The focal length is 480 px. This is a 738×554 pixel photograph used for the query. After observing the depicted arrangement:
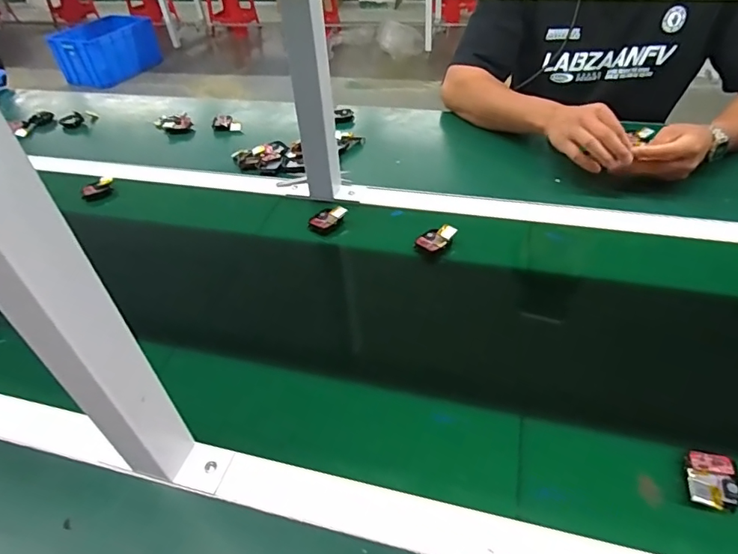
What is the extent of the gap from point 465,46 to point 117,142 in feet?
2.280

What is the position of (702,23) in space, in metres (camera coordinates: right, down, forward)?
(0.541, -0.411, 0.783)

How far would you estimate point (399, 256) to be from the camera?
2.745 ft

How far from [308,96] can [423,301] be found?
1.377 ft

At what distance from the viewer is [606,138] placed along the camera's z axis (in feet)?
2.122

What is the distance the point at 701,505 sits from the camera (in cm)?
36.8

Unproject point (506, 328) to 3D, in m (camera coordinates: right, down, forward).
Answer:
(0.317, 0.118, 1.115)

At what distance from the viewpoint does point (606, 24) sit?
817mm

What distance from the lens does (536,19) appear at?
836 millimetres

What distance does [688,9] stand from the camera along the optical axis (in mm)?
780

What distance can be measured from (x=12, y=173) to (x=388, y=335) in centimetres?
70.8

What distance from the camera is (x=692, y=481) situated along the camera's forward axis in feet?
1.244

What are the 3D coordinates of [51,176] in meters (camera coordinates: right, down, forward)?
(-0.464, -0.147, 0.704)

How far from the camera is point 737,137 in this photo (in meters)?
0.718

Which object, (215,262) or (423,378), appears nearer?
(215,262)

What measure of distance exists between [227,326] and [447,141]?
50.9cm

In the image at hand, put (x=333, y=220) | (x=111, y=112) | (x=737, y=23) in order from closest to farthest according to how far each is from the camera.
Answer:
(x=333, y=220), (x=737, y=23), (x=111, y=112)

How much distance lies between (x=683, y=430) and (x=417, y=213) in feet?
1.740

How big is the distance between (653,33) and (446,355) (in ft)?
2.139

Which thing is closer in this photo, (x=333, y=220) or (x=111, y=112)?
(x=333, y=220)

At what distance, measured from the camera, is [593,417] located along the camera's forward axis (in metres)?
0.839

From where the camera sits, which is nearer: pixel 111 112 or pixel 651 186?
pixel 651 186

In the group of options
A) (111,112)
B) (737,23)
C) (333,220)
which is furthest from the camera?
(111,112)
